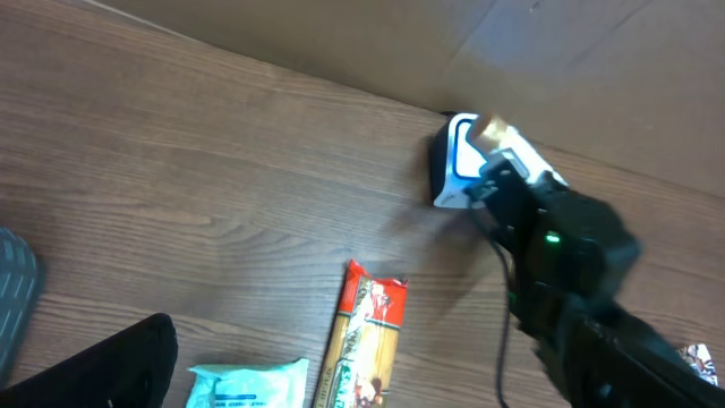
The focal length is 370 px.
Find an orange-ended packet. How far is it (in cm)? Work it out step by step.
Pixel: (354, 384)
Opposite edges: (332, 334), (394, 348)
Size in the image = √((394 − 332)² + (348 − 334)²) = 64 px
True size ≈ 7.9 cm
Distance = focal length × true size / size in the image = 370 × 7.9 / 64 = 45.7 cm
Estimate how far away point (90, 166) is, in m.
0.458
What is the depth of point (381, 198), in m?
0.545
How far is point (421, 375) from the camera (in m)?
0.485
